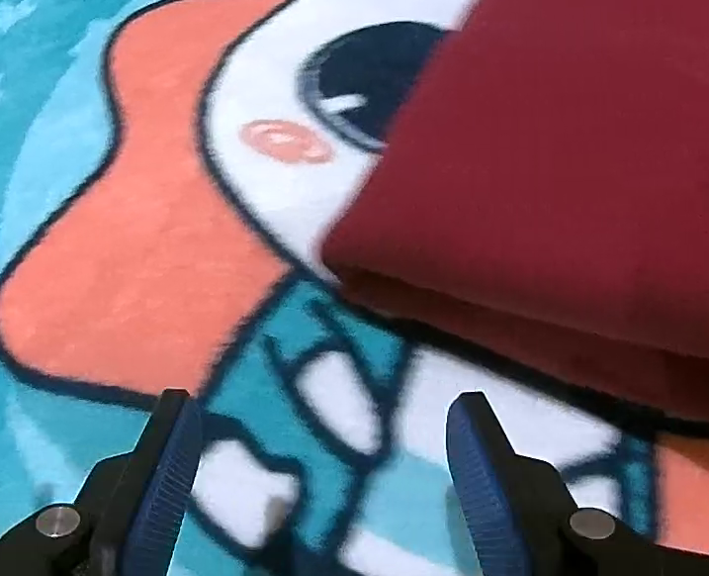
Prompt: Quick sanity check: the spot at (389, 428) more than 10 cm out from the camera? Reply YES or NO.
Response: YES

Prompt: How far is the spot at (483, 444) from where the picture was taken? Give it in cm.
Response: 10.2 cm

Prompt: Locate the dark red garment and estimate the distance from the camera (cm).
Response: (620, 167), 14.7 cm

